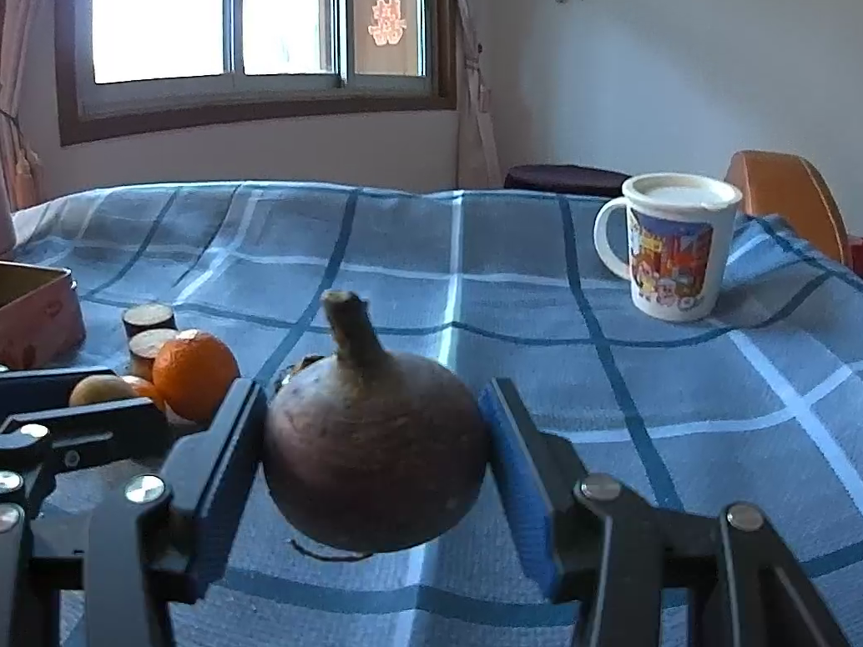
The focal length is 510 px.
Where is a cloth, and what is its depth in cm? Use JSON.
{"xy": [335, 639], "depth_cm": 12.8}
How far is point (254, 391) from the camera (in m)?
0.11
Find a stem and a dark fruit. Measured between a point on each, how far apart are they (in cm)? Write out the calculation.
Stem: pixel (359, 345), depth ≈ 10.1 cm
Dark fruit: pixel (373, 439), depth ≈ 9.2 cm
Gap across the image ≈ 1.7 cm
Depth gap = 10.1 − 9.2 = 0.9 cm
Total distance = √(gap across the image² + depth gap²) = √(1.7² + 0.9²) = 1.9 cm
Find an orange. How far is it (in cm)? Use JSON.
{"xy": [197, 368], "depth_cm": 23.1}
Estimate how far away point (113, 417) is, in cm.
13.3
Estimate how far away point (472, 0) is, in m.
2.25
